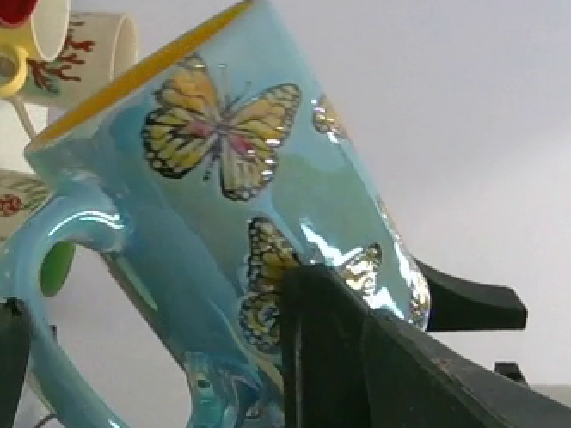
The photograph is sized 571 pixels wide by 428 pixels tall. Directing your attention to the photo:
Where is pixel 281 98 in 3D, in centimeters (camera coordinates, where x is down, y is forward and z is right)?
(-3.0, 17.8, -0.1)

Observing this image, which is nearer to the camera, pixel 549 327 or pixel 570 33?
pixel 570 33

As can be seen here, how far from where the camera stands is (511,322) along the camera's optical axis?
11.36 inches

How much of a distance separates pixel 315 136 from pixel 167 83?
0.141 feet

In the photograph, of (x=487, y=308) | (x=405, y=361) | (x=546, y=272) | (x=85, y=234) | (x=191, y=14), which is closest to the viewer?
(x=405, y=361)

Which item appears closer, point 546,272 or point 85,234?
point 85,234

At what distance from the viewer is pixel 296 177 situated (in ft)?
0.588

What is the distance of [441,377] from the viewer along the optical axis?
0.332 ft

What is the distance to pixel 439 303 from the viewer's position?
0.285 meters

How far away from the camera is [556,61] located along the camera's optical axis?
0.833 m

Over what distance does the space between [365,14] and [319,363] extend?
70.0 centimetres

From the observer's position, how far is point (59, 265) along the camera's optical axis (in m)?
0.579

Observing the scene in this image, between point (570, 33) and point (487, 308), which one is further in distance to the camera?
point (570, 33)

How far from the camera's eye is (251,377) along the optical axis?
0.607 feet

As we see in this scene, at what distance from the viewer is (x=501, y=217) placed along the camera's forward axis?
877 mm

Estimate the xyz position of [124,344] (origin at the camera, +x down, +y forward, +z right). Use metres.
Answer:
(0.180, 0.908, -0.221)

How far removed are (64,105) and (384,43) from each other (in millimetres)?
409

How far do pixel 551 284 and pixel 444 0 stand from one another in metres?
0.379

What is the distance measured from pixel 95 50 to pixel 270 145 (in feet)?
1.385

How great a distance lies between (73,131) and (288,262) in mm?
64

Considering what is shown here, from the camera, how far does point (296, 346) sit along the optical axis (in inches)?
6.91

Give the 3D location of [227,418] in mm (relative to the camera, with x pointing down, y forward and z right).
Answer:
(57, 185, -16)

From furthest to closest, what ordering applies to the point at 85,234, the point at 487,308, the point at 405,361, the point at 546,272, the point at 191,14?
the point at 546,272
the point at 191,14
the point at 487,308
the point at 85,234
the point at 405,361
